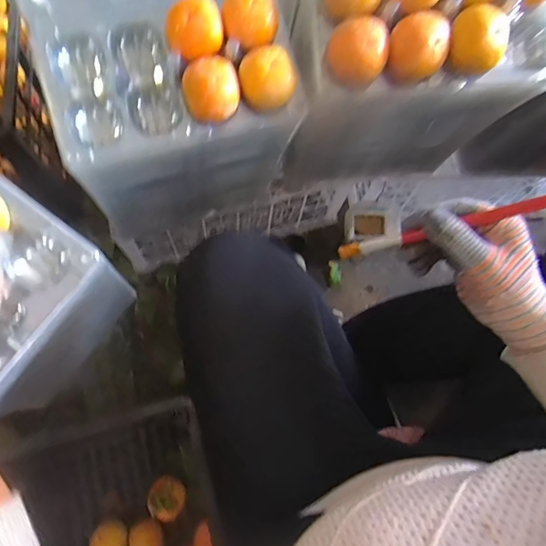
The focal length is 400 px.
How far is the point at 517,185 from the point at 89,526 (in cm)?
100.6

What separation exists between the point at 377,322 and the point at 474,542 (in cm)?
44.6

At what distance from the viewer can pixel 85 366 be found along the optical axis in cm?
73.7

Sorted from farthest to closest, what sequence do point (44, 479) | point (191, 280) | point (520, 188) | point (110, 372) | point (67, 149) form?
1. point (520, 188)
2. point (110, 372)
3. point (44, 479)
4. point (191, 280)
5. point (67, 149)

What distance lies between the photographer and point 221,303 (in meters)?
0.463

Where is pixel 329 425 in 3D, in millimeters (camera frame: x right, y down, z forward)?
(63, 174, 459)

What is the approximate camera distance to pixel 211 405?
462 mm

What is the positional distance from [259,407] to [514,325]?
0.274 meters

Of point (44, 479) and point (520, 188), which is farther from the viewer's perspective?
point (520, 188)

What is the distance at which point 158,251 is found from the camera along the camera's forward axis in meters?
0.742

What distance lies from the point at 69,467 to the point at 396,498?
609 mm

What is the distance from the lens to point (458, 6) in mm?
400

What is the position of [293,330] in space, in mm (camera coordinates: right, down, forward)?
(23, 68, 468)

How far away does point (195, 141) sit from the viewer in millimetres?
424

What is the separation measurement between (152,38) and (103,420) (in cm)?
61.7

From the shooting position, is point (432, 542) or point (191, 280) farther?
point (191, 280)

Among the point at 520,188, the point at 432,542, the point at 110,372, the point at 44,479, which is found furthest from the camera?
the point at 520,188

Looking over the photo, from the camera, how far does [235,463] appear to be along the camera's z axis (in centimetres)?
45.1

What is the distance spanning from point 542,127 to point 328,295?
0.447m

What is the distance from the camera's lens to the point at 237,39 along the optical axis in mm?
394

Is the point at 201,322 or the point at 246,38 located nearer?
the point at 246,38

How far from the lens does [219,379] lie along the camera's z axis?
0.467 meters

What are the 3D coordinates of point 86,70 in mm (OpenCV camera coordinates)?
(-199, -215, 406)
